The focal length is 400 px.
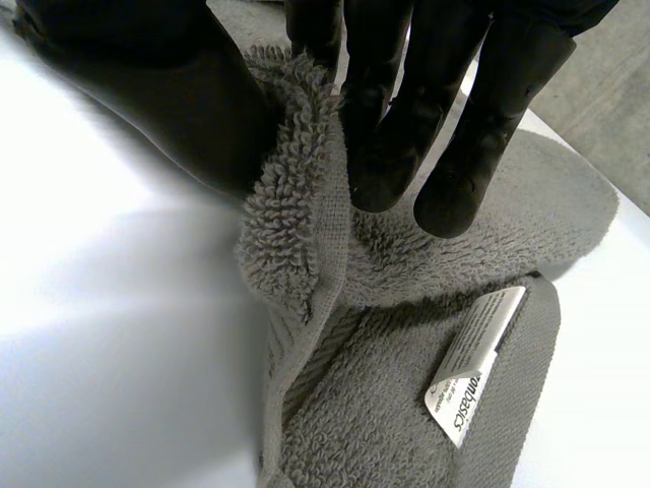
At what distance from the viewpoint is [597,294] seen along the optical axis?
0.375m

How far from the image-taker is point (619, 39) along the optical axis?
56.2 centimetres

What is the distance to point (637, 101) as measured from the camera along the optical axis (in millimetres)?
554

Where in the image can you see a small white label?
(473, 364)

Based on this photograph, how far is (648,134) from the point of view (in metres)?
0.549

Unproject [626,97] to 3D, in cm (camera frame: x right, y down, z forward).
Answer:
(43.3, -20.4, 56.2)

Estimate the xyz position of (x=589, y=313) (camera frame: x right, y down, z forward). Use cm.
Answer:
(23.9, 6.5, 35.4)

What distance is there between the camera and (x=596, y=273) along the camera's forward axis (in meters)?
0.394

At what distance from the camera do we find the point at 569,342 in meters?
0.325

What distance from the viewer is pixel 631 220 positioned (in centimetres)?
51.3

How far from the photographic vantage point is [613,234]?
461 millimetres

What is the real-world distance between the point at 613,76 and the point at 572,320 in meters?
0.434
